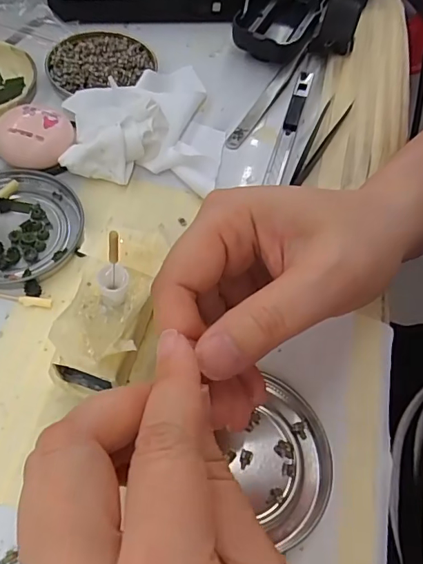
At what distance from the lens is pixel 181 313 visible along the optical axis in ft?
0.542

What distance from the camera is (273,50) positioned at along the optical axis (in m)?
0.351

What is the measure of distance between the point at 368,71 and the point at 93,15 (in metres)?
0.220

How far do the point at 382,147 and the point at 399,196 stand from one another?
0.426 feet

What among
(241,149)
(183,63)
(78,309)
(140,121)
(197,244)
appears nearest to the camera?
(197,244)

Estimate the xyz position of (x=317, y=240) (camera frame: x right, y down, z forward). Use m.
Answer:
(0.038, -0.015, 0.179)

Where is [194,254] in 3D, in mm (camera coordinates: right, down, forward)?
(-7, -10, 177)

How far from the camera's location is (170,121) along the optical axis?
31.1 centimetres

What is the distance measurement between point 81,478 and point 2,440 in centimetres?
11.7

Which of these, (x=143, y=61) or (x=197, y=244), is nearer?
(x=197, y=244)

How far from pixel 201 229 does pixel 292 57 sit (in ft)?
0.788

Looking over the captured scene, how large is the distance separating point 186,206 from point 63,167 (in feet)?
0.262

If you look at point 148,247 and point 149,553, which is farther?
point 148,247

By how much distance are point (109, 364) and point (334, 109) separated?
0.245 meters

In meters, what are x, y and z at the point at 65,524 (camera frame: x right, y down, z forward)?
(-0.034, 0.056, 0.106)

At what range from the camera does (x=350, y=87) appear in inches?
14.06

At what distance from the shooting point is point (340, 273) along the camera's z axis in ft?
0.560

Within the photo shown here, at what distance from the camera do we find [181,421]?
12.5cm

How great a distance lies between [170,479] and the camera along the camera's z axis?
11.2 cm

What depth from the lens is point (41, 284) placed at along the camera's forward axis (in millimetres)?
250

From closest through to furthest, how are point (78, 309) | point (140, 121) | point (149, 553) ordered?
point (149, 553)
point (78, 309)
point (140, 121)

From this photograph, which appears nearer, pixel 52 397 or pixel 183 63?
pixel 52 397

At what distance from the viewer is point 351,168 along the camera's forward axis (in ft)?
1.044
